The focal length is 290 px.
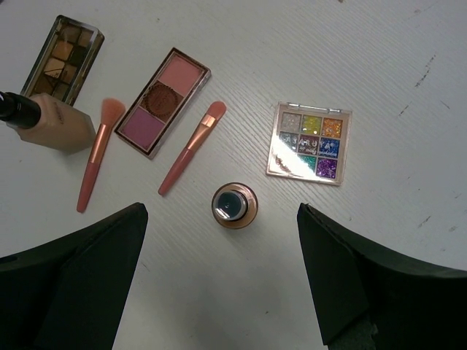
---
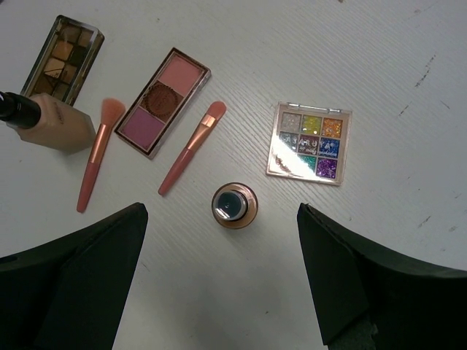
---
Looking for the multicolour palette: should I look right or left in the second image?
Right.

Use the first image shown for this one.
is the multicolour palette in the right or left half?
Right.

